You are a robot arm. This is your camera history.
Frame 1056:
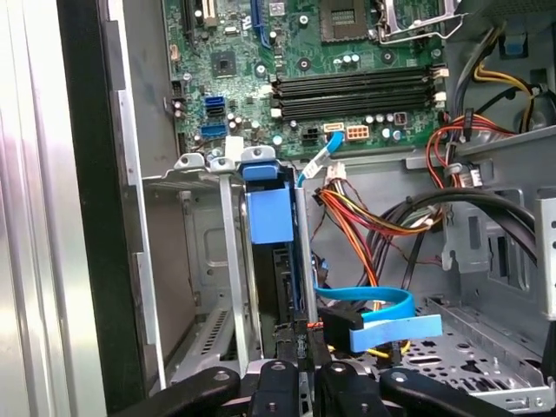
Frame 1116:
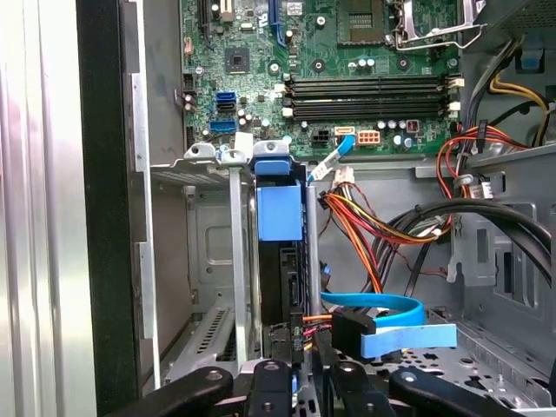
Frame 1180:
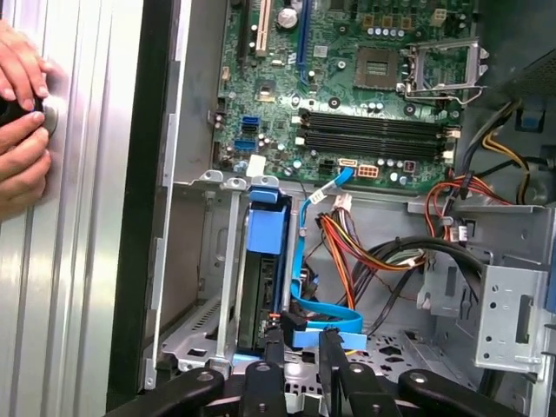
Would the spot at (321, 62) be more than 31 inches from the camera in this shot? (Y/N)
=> N
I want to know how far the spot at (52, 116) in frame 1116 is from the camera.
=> It's 12.8 inches away.
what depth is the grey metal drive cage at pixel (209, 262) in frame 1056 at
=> Its depth is about 13.1 inches.
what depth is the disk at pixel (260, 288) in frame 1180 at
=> Estimated at 8.8 inches.
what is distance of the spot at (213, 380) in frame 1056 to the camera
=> I'd say 4.2 inches.
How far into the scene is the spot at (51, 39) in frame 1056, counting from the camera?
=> I'd estimate 12.8 inches.
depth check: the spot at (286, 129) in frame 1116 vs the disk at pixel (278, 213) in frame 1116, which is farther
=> It would be the spot at (286, 129) in frame 1116.
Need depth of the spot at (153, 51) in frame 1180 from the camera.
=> Roughly 8.1 inches.
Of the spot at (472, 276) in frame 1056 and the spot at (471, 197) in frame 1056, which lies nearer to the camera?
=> The spot at (471, 197) in frame 1056 is closest.
